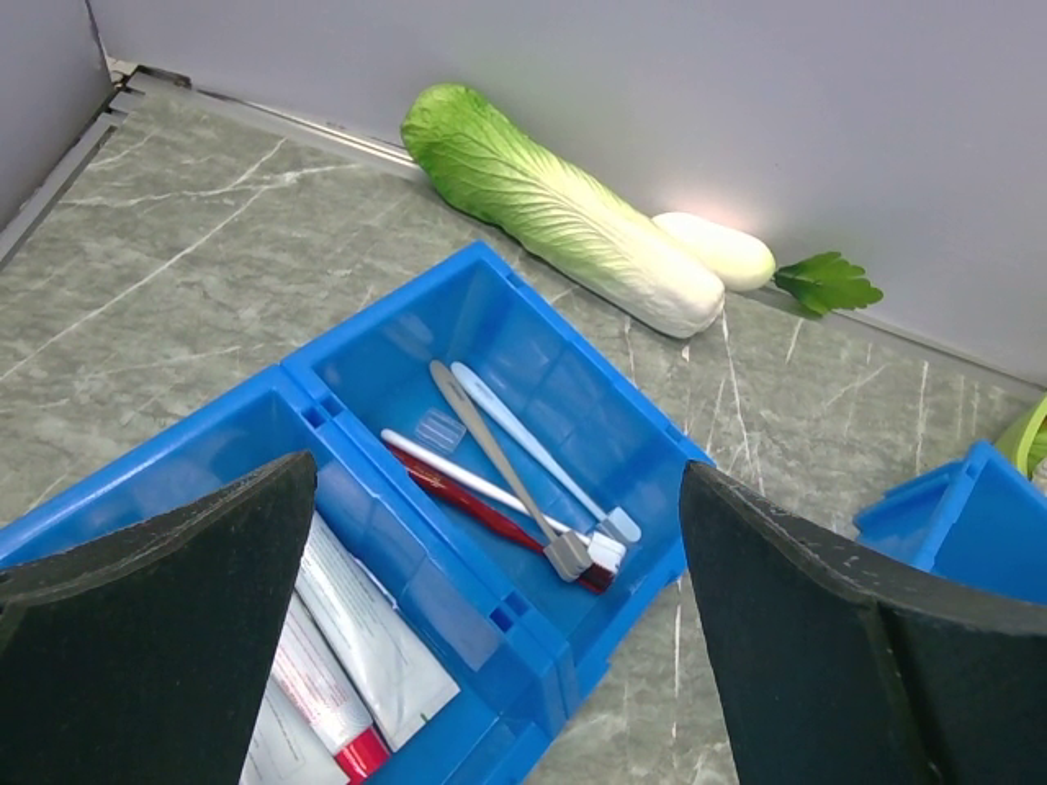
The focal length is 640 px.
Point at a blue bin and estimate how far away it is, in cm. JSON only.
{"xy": [470, 311], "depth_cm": 43.6}
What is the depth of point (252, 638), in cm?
11.6
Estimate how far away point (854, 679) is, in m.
0.07
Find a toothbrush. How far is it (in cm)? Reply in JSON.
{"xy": [615, 522], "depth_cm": 44.0}
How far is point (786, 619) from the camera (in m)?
0.09
